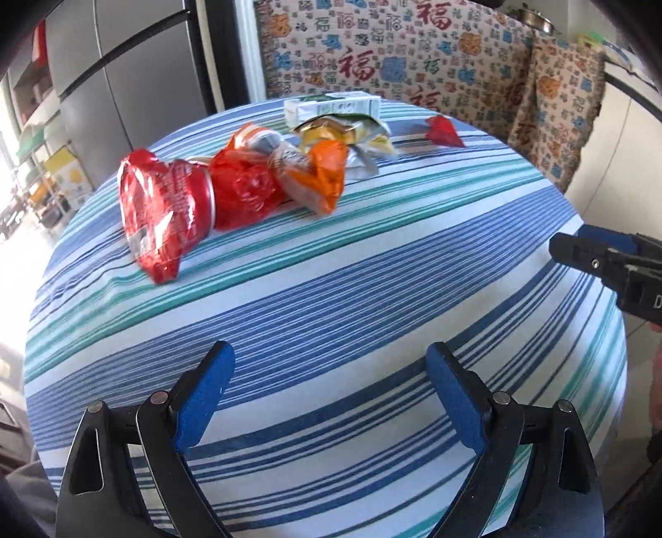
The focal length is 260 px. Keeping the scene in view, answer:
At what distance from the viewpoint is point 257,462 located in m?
0.080

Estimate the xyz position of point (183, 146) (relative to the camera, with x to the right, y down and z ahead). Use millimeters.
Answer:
(-198, -171, 275)

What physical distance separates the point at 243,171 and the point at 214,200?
1.15 inches

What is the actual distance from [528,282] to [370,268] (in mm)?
110

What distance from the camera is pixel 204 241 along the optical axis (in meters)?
0.156

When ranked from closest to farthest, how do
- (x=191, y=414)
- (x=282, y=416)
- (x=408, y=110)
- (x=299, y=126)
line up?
(x=191, y=414), (x=282, y=416), (x=299, y=126), (x=408, y=110)

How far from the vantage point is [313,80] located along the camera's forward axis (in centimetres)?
62.7

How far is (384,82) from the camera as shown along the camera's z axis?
0.620 metres

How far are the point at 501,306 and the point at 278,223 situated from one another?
149 mm

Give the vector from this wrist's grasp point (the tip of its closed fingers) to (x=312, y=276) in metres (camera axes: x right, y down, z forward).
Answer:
(-0.008, -0.032, 0.006)

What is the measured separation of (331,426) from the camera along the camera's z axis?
90 millimetres

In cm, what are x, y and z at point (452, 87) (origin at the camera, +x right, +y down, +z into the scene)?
(40.9, -61.0, 59.7)

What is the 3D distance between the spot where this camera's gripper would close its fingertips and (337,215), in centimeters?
8.1

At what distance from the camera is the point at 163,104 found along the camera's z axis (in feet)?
1.899

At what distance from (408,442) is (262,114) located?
1.351ft

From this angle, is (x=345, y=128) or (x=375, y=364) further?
(x=345, y=128)

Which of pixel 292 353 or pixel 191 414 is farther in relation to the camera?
pixel 292 353

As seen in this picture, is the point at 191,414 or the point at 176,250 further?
the point at 176,250

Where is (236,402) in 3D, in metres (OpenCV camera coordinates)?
(-0.041, 0.057, 0.096)

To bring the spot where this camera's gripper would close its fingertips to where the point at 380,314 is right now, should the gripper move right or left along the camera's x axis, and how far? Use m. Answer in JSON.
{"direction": "right", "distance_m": 0.026}

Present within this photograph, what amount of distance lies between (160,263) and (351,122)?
0.538 feet

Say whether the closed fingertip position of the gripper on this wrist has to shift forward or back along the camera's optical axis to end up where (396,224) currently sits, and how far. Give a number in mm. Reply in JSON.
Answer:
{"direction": "forward", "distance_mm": 31}

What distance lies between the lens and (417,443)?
0.083 m

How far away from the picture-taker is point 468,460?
7.5 cm

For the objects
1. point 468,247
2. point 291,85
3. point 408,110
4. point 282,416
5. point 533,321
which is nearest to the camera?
point 282,416

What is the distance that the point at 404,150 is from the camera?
0.229 meters

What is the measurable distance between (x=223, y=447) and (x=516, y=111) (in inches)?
45.02
